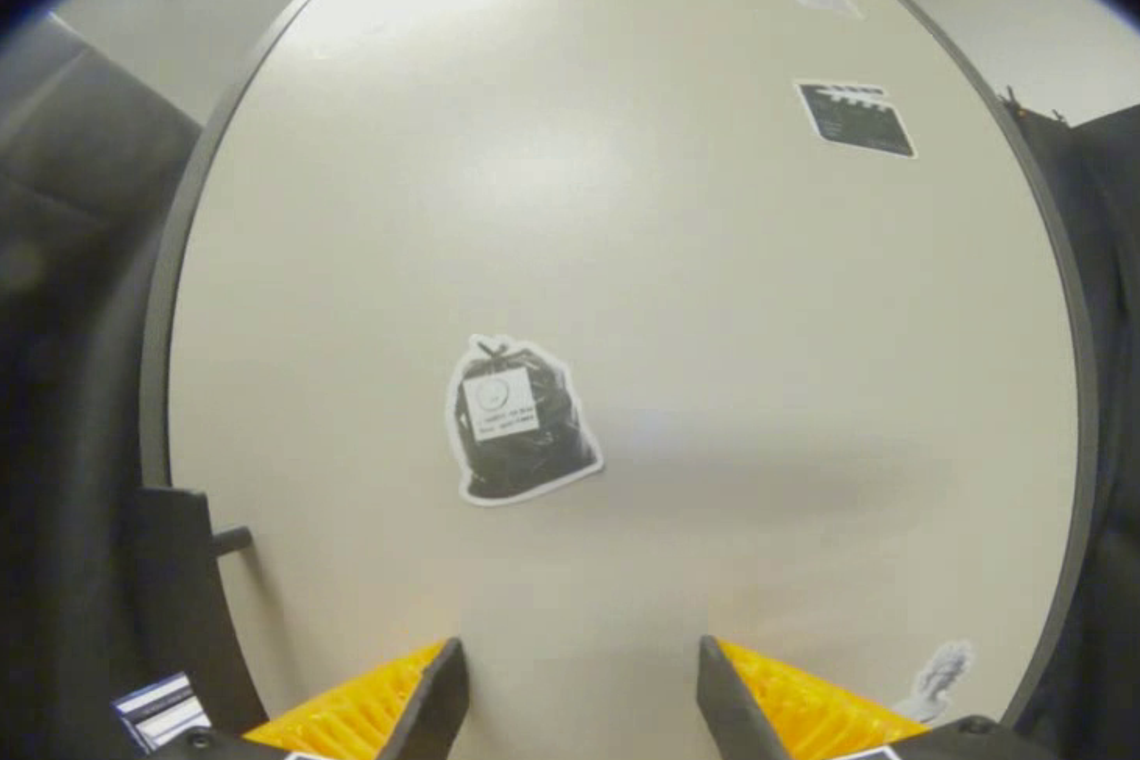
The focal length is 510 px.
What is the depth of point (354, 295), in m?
0.125
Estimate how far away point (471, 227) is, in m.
0.126
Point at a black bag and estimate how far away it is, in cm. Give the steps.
Position in the image: (524, 447)
Endpoints: (455, 424), (578, 405)
Size in pixels = √((578 − 455)² + (424 − 405)²) = 124 px
True size ≈ 3.1 cm
Distance from the camera = focal length × true size ÷ size in pixels = 510 × 3.1 ÷ 124 = 12.8 cm
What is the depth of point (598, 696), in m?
0.122
